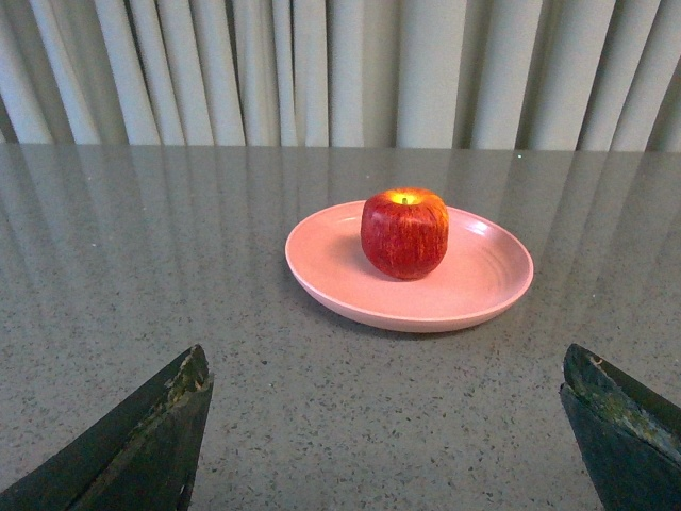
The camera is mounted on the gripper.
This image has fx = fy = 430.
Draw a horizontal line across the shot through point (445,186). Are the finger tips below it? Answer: Yes.
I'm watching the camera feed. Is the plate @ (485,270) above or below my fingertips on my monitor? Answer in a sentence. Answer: In the image, the plate @ (485,270) is above the fingertips.
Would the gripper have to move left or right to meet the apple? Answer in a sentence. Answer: The apple is positioned to the gripper's right.
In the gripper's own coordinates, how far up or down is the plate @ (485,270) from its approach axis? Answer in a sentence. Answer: The gripper's vertical error to the plate @ (485,270), expressed in its own frame, is 4.5 in down.
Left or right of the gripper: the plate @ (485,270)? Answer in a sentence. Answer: To line up with the plate, the gripper must shift right.
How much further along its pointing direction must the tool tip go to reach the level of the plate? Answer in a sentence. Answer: The approach-axis offset between the TCP and the plate is 8.8 in.
